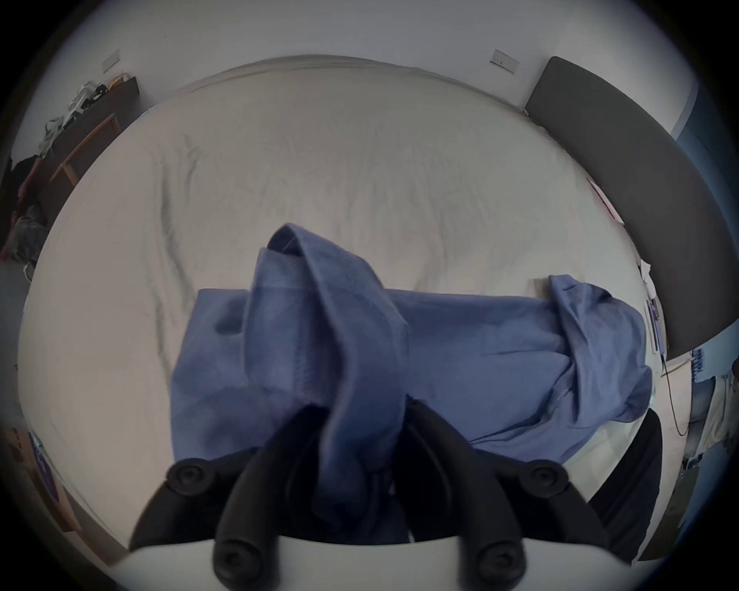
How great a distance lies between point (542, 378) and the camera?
0.142 meters

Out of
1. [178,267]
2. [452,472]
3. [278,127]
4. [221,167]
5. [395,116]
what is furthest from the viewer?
[395,116]

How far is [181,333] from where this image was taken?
0.386ft

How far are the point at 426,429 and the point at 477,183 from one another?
0.272 meters

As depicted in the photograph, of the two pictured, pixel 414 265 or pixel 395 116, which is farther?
pixel 395 116

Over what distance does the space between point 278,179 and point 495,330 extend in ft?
0.780

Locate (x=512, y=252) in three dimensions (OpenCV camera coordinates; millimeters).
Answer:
(144, -45, 189)

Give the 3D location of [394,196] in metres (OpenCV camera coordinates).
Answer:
(0.023, -0.093, 0.190)

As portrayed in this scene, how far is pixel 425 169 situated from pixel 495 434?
270 millimetres

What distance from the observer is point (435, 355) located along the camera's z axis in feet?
0.473

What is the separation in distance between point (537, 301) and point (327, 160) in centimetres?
25.7

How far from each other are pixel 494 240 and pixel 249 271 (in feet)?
0.720

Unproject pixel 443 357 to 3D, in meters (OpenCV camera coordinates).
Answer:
(0.052, 0.043, 0.145)

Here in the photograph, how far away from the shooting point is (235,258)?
14.2 cm

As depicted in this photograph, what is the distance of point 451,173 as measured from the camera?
226 mm

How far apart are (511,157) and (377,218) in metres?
0.357

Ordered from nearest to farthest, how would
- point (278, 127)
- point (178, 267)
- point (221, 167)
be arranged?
point (178, 267), point (221, 167), point (278, 127)

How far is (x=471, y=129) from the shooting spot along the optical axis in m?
0.324

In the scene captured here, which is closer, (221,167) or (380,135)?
(221,167)

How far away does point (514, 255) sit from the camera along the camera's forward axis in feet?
0.618

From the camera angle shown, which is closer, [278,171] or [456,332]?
[456,332]

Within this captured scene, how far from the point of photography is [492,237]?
0.627 ft

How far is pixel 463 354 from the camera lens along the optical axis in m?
0.148
